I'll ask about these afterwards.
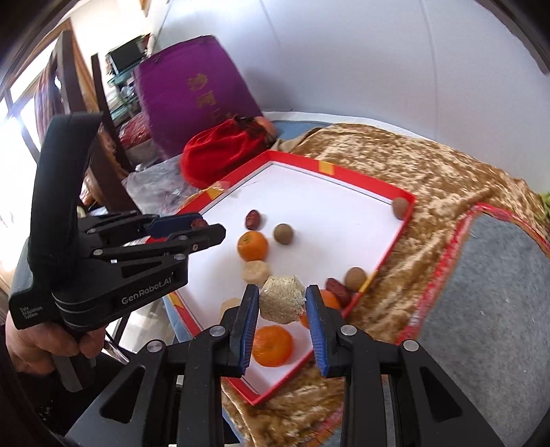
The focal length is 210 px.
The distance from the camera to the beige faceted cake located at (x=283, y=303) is 0.111 m.
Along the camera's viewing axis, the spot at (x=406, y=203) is 0.208 m out.
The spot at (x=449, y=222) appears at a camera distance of 0.190 m.
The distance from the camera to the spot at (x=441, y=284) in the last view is 0.155 m.
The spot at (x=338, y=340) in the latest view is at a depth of 0.073 m.
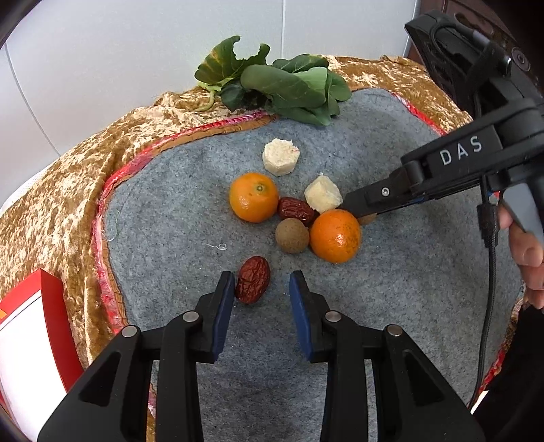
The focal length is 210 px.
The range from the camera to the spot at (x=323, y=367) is 0.099 m.
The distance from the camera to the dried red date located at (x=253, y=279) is 0.119 m.
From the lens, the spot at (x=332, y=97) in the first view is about 0.425 m away.
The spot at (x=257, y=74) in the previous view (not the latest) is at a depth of 0.539 m.
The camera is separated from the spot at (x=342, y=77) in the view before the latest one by 0.358 m.
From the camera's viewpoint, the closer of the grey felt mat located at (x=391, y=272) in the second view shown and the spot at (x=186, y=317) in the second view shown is the spot at (x=186, y=317) in the second view shown.
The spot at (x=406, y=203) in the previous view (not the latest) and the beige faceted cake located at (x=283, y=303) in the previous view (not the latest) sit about 0.186 m from each other.
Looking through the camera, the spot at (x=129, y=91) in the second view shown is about 0.204 m away.
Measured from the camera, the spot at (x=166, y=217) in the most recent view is 0.142 m away.
